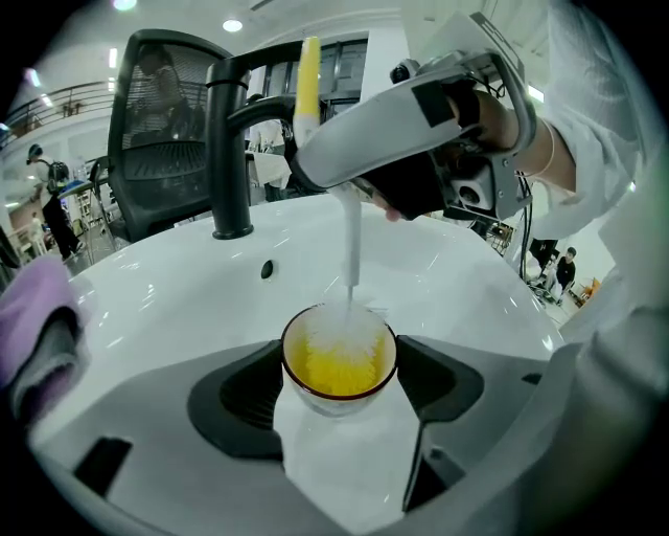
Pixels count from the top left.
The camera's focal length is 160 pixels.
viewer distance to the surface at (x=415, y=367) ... 6.4 centimeters.
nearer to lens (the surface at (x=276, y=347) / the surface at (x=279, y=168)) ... The surface at (x=276, y=347).
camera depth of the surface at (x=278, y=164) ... 168.6 centimeters.
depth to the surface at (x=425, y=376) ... 5.7 centimeters.
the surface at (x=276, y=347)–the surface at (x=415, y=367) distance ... 6.8 centimeters.
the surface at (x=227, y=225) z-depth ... 16.2 centimeters.
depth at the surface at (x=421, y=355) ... 6.0 centimeters.
